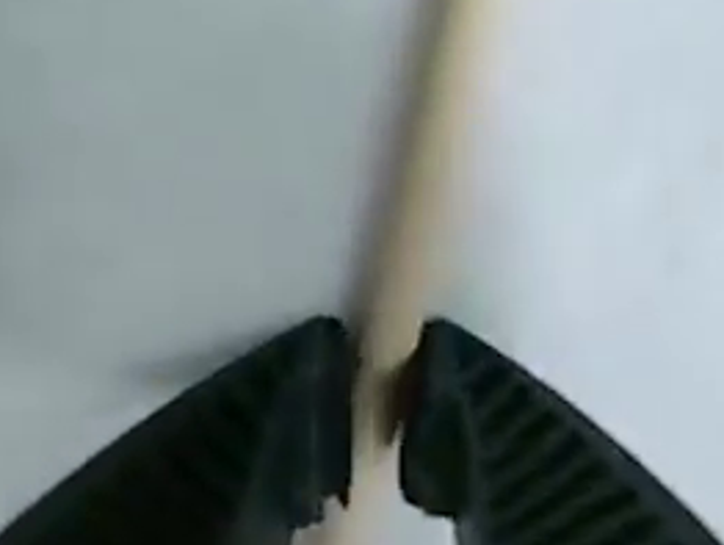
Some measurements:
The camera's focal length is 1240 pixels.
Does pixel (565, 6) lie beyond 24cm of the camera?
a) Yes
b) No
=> b
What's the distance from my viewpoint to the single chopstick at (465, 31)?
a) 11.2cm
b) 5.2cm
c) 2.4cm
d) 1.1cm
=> a
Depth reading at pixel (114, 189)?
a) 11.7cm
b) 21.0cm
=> a
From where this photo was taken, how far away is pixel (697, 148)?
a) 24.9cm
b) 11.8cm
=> b
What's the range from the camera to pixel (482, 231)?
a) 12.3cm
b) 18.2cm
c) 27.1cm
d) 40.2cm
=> a
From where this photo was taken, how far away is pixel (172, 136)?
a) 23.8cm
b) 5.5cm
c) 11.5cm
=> c
